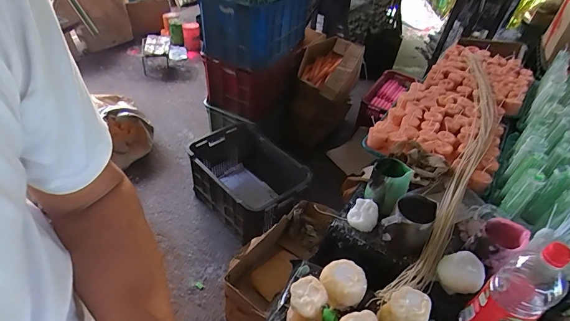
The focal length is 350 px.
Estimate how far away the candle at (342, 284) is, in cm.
65.1
